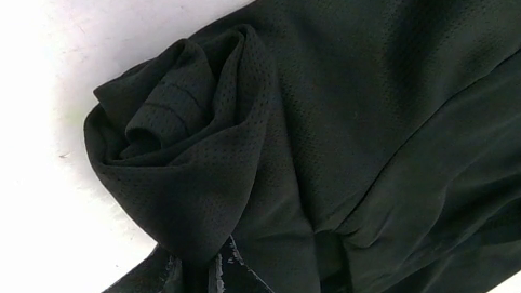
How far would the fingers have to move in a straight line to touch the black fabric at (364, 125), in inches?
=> ~2.7 in
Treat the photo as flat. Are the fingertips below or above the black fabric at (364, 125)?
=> below
